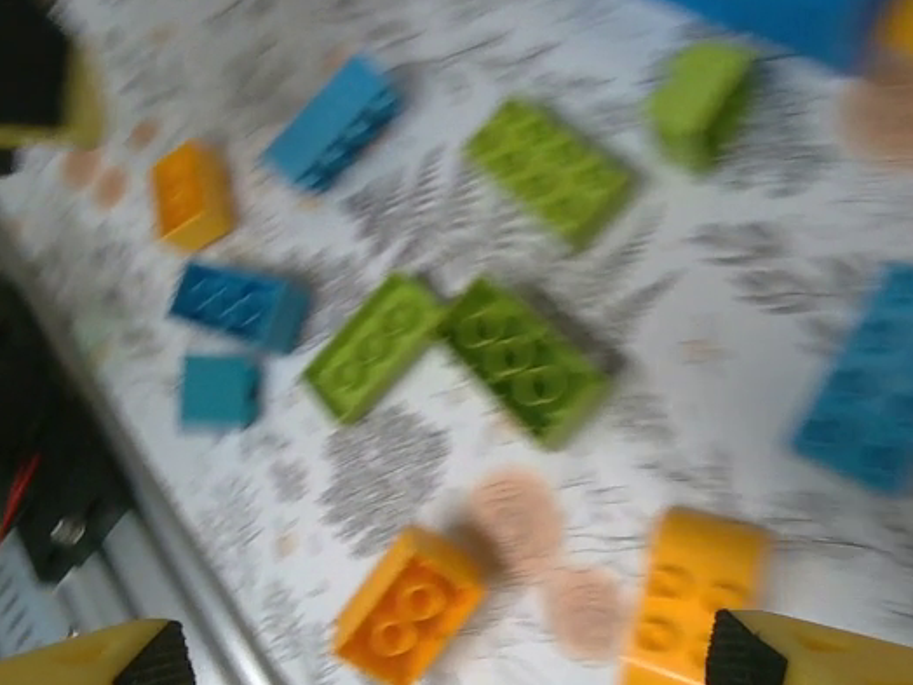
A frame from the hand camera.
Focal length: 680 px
In a left-right flipped copy of this picture, which side would the blue lego @ <910, 361> be on relative to the blue brick @ <258, 309>, left or right?
=> left
If something is placed just left of the blue lego @ <910, 361> in the picture, is it on the side of the blue lego @ <910, 361> that faces the blue brick @ <258, 309>?
=> yes
If a sensor reports each object's distance from the lens in meters, which reading would be higher, the blue brick @ <258, 309> or the blue lego @ <910, 361>?
=> the blue brick
